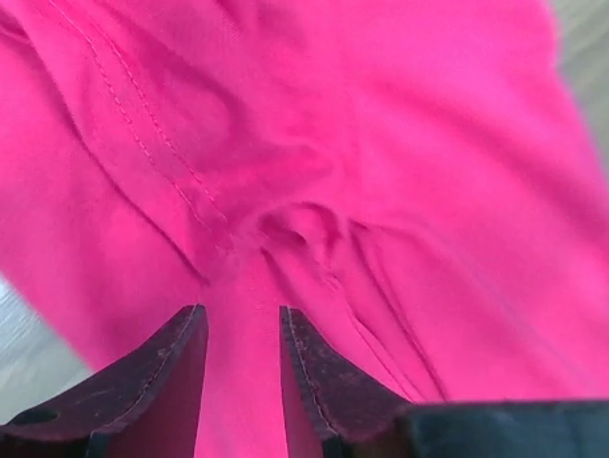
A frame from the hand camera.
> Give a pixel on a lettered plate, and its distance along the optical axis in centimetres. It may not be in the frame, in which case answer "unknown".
unknown
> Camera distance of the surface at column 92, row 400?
From the look of it, the surface at column 92, row 400 is 8 cm from the camera.
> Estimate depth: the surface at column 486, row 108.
In this image, the depth of the surface at column 486, row 108 is roughly 21 cm.
